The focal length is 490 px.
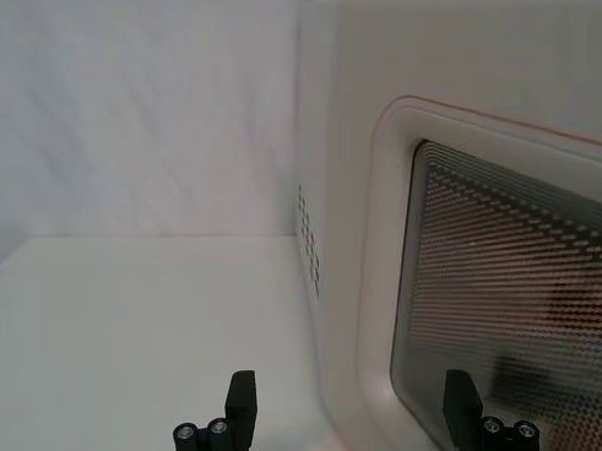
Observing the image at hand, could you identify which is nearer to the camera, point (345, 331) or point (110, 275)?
point (345, 331)

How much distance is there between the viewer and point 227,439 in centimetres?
15.4

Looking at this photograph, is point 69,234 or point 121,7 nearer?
point 121,7

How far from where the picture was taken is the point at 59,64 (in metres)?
0.48

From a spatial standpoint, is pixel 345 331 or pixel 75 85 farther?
pixel 75 85

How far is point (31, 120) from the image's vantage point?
0.50 metres

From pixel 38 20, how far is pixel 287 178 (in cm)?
28.1

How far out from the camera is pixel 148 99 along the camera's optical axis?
0.49 m

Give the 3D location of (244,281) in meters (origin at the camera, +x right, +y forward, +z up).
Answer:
(-0.054, 0.477, -0.054)

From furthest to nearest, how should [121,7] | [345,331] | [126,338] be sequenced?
1. [121,7]
2. [126,338]
3. [345,331]

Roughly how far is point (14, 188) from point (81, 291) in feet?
0.53

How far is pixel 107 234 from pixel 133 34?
0.22m

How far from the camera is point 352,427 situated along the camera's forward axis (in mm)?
294

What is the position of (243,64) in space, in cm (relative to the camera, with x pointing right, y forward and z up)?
(-5.7, 48.6, 16.1)

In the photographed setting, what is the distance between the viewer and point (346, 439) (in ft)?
0.99

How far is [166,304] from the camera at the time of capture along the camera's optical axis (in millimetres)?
438

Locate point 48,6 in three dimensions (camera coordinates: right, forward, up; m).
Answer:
(-0.233, 0.455, 0.203)

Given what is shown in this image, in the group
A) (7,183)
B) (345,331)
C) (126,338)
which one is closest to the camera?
(345,331)

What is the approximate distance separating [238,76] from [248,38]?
0.125ft

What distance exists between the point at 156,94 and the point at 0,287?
0.23 m

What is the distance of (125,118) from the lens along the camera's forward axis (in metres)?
0.50

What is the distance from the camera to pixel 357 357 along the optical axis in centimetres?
27.0

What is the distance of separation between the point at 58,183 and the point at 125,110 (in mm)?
111
